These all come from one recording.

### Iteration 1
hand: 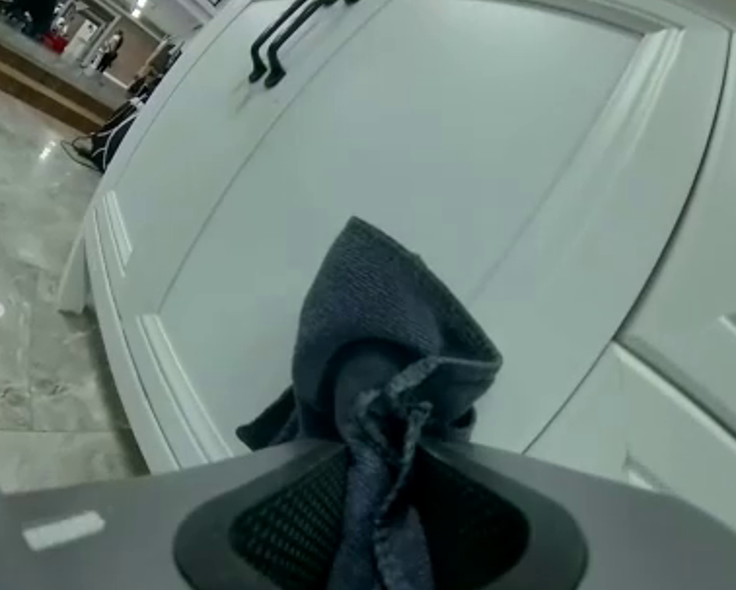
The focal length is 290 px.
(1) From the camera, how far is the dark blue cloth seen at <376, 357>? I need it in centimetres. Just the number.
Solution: 10.3
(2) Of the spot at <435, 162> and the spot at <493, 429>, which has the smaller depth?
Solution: spot at <493, 429>

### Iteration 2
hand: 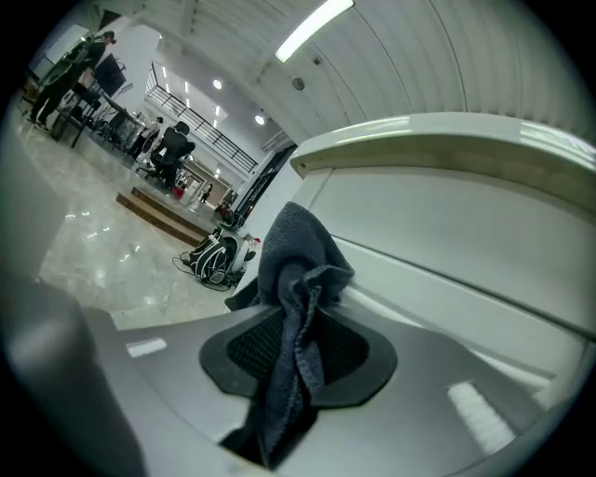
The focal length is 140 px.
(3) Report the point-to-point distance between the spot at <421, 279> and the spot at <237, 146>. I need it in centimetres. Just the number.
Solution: 702.1
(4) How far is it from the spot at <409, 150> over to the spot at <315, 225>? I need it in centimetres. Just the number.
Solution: 10.7
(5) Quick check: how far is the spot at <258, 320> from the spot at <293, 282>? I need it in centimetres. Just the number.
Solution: 3.5
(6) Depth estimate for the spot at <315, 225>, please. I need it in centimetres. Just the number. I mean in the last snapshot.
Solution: 10.6
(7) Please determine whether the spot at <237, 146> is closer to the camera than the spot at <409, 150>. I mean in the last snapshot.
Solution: No.
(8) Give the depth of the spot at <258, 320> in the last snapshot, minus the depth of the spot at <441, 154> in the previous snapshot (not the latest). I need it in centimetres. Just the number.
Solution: -5.6
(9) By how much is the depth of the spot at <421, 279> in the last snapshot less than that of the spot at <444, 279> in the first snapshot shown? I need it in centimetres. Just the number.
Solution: 4.8
